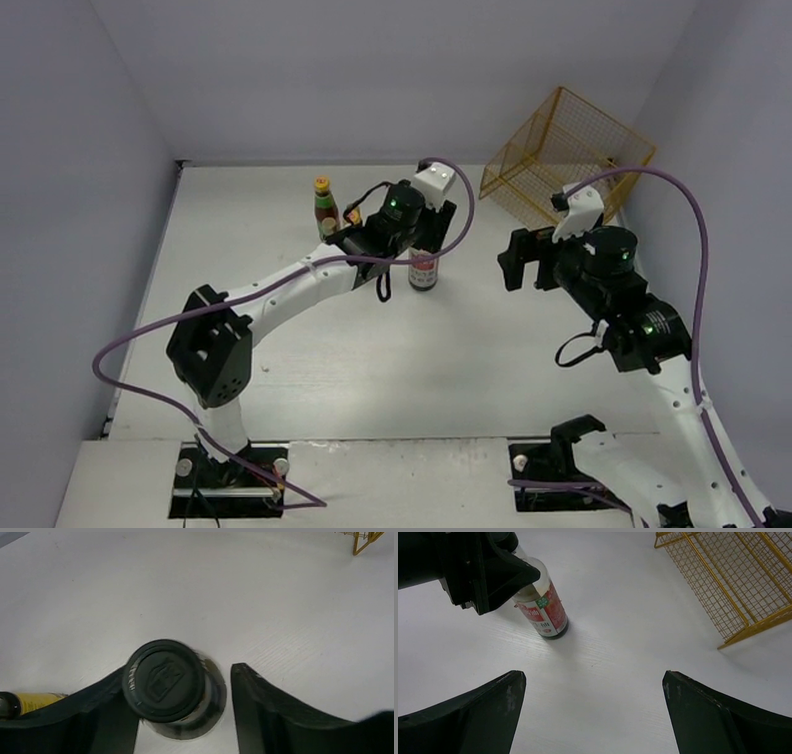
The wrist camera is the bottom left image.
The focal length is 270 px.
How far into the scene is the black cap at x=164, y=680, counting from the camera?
about 9.9 cm
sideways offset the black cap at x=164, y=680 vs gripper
left 0.6 cm
